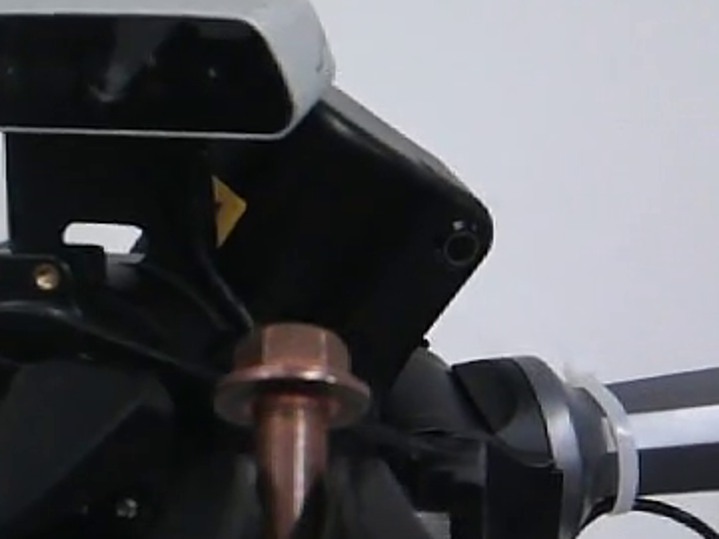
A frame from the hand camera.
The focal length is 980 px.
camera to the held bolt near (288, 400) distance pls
~11.1 centimeters
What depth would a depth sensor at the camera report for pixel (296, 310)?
~22.3 centimeters
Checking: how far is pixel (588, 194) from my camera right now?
~59.9 centimeters
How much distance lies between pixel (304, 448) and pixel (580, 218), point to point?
~51.7 centimeters
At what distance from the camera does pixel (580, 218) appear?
~60.4 centimeters
